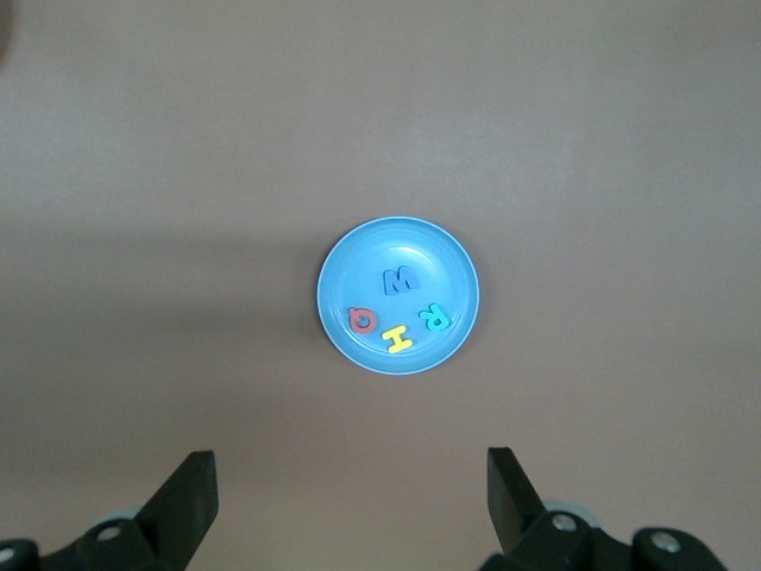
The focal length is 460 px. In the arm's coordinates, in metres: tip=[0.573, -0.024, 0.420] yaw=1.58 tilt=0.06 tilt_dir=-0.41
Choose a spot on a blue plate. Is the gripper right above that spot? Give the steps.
Blue plate: pixel (397, 286)
Where the gripper would land: (379, 278)
Offset right in the picture ~ 0.024 m
Offset up in the picture ~ -0.010 m
Picture right, in the arm's axes = (cos(yaw), sin(yaw)) = (cos(1.58), sin(1.58)) = (-0.009, 1.000)
Picture up, in the arm's axes = (-sin(yaw), cos(yaw)) = (-1.000, -0.009)
Move = offset right * picture right + offset up * picture up = 0.024 * (-0.009, 1.000) + (-0.010) * (-1.000, -0.009) = (0.010, 0.024) m
New position = tip + move = (0.573, -0.024) + (0.010, 0.024) = (0.583, 0.000) m
Length of the move = sqrt(0.010**2 + 0.024**2) = 0.026 m
Lined up (within 0.02 m)? 0.026 >= 0.02, so no
